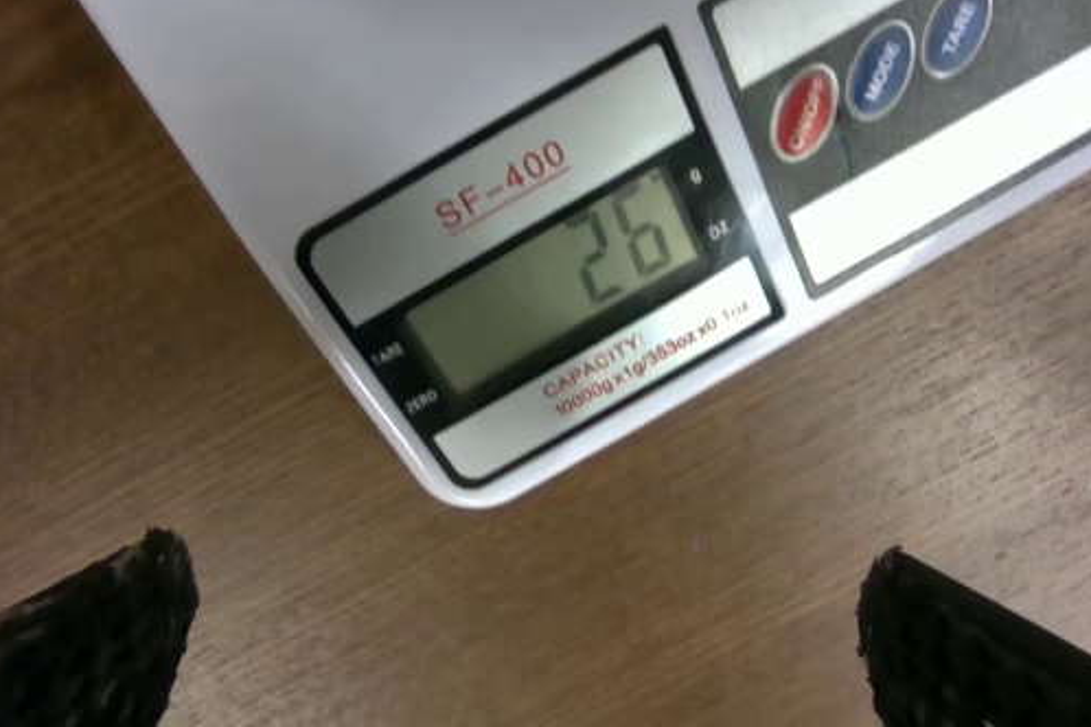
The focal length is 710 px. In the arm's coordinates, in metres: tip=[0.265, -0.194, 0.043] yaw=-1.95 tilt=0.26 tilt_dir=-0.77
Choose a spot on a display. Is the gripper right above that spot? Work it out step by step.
Display: at (618, 246)
Where the gripper would land: (515, 473)
Offset right in the picture ≈ 0.018 m
Offset up in the picture ≈ 0.042 m
Picture right, in the arm's axes = (cos(yaw), sin(yaw)) = (cos(-1.95), sin(-1.95)) = (-0.370, -0.929)
Picture up, in the arm's axes = (-sin(yaw), cos(yaw)) = (0.929, -0.370)
Move = offset right × picture right + offset up × picture up = 0.018 × (-0.370, -0.929) + 0.042 × (0.929, -0.370) = (0.032, -0.032) m
Goal = tip + move = (0.265, -0.194) + (0.032, -0.032) = (0.297, -0.226) m
Length of the move = √(0.032² + (-0.032)²) = 0.045 m
Lined up (within 0.02 m)? 0.045 ≥ 0.02, so no
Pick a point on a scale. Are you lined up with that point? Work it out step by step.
Scale: at (575, 156)
Where the gripper would land: (515, 473)
Offset right in the picture ≈ 0.010 m
Offset up in the picture ≈ 0.057 m
Picture right, in the arm's axes = (cos(yaw), sin(yaw)) = (cos(-1.95), sin(-1.95)) = (-0.370, -0.929)
Picture up, in the arm's axes = (-sin(yaw), cos(yaw)) = (0.929, -0.370)
Move = offset right × picture right + offset up × picture up = 0.010 × (-0.370, -0.929) + 0.057 × (0.929, -0.370) = (0.049, -0.030) m
Goal = tip + move = (0.265, -0.194) + (0.049, -0.030) = (0.314, -0.224) m
Length of the move = √(0.049² + (-0.030)²) = 0.057 m
Lined up (within 0.02 m)? 0.057 ≥ 0.02, so no
